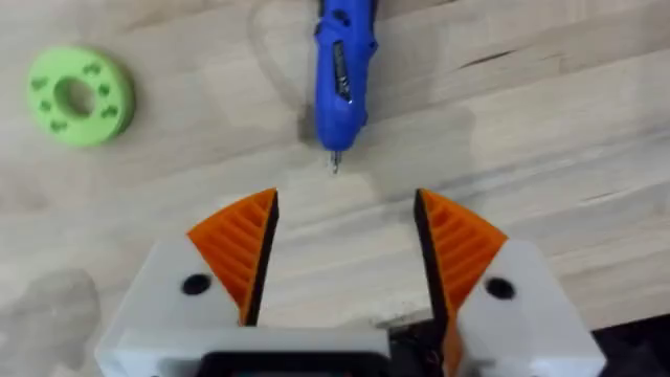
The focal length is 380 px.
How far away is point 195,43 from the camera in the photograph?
362mm

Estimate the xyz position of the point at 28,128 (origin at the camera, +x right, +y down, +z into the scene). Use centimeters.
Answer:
(-30.8, -5.4, 38.0)

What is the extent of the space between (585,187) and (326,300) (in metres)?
0.311

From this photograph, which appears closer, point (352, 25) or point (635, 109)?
point (352, 25)

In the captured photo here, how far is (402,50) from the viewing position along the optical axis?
368 mm

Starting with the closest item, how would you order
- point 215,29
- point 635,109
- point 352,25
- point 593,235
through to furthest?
point 352,25, point 215,29, point 635,109, point 593,235

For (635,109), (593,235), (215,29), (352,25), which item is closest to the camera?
(352,25)

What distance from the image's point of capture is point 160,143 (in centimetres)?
38.7

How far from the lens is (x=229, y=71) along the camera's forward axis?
1.213ft

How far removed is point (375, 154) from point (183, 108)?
197 millimetres

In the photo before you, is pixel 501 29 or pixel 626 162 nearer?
pixel 501 29

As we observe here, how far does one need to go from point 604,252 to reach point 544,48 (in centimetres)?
24.1

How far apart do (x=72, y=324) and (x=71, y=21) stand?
33.5 cm

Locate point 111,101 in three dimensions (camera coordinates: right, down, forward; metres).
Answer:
(-0.211, -0.076, 0.353)

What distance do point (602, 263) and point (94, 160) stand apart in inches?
22.22

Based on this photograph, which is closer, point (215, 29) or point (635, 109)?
point (215, 29)

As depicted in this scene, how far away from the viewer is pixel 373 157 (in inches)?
15.63

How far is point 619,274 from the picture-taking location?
442 millimetres

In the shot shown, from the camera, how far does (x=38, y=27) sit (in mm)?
355

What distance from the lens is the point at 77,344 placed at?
0.456 m

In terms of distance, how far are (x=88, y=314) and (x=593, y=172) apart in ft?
1.922

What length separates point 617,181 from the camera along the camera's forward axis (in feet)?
1.344

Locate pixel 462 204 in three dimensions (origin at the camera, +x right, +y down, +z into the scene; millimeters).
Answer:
(133, 23, 414)
